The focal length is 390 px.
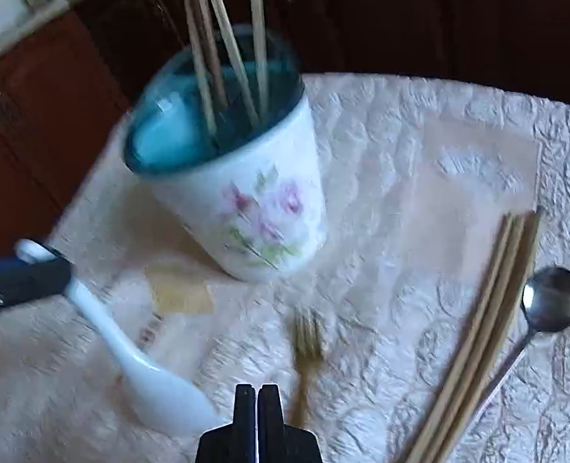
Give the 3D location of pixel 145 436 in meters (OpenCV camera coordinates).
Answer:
(-0.086, 0.125, 0.207)

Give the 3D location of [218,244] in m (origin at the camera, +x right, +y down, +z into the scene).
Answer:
(-0.042, 0.008, 0.245)

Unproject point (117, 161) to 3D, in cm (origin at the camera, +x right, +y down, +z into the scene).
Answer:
(-18.8, -8.6, 41.5)

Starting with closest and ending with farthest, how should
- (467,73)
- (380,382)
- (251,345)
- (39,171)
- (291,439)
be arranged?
(291,439), (380,382), (251,345), (467,73), (39,171)

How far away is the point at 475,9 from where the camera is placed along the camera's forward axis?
647mm

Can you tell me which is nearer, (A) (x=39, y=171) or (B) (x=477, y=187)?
(B) (x=477, y=187)

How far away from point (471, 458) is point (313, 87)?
1.045 feet

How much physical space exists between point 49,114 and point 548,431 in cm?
138.8

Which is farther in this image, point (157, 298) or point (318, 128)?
point (318, 128)

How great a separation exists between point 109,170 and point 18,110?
90.5cm

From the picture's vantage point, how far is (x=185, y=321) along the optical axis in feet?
0.87

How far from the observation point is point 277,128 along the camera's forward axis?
19.5 centimetres

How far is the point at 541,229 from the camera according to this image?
232 millimetres

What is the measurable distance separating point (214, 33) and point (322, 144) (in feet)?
0.43

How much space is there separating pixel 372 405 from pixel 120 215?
0.30 meters

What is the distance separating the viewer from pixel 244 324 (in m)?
0.25

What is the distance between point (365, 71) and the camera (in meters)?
0.90

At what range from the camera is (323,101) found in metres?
0.34

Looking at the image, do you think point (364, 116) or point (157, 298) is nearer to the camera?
point (157, 298)

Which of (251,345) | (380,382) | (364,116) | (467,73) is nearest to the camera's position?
(380,382)

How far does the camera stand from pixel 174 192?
207mm

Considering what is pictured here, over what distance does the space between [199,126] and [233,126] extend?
0.03 meters

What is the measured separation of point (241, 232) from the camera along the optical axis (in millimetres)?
230
